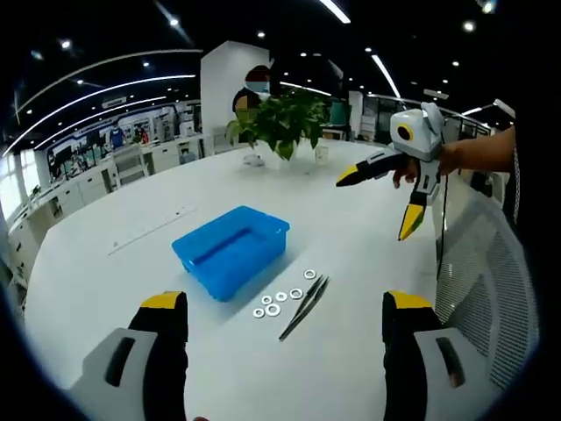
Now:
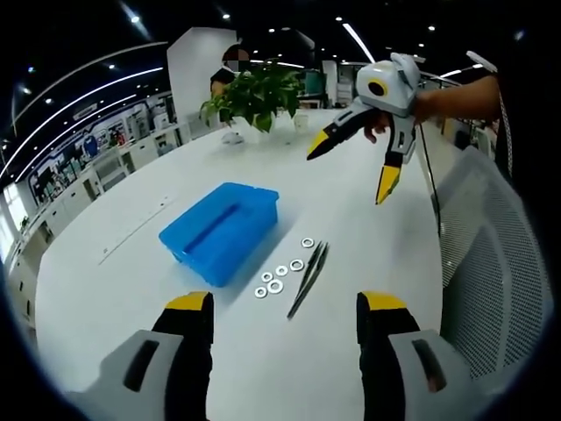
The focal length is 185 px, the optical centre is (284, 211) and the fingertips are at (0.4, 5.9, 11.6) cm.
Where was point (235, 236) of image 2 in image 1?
[243, 257]
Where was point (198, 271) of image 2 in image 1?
[204, 284]
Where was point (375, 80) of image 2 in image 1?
[403, 124]
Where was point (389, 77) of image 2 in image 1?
[415, 122]
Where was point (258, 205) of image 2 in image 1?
[268, 232]
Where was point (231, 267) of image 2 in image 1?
[236, 285]
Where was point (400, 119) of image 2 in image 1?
[425, 164]
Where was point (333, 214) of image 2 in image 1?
[339, 250]
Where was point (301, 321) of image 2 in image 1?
[295, 343]
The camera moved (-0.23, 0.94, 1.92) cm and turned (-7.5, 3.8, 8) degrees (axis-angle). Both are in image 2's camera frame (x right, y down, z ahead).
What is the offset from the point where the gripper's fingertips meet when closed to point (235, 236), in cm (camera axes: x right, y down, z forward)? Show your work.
Same point in image 1: (243, 257)
Lens distortion: small
Without the rotation = (243, 257) rotated by (7.5, -3.8, -8) degrees = (236, 239)
Parallax in y = 239 - 236 = 3 px, too small to triangulate
Depth by eye: about 21.7 cm
Right of the camera: about -5.9 cm
Down from the camera: about 3.0 cm
Offset = (right, down, depth) - fingertips = (-5.9, 3.0, 21.7) - (0.4, 5.9, 11.6) = (-6.3, -2.9, 10.1) cm
Between the fingers? no
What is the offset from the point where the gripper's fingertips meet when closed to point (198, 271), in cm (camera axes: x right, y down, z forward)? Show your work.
Same point in image 1: (204, 284)
Lens distortion: too large to triangulate
Depth by eye: about 19.3 cm
Right of the camera: about -10.1 cm
Down from the camera: about 7.1 cm
Offset = (right, down, depth) - fingertips = (-10.1, 7.1, 19.3) - (0.4, 5.9, 11.6) = (-10.5, 1.2, 7.7) cm
Between the fingers? no
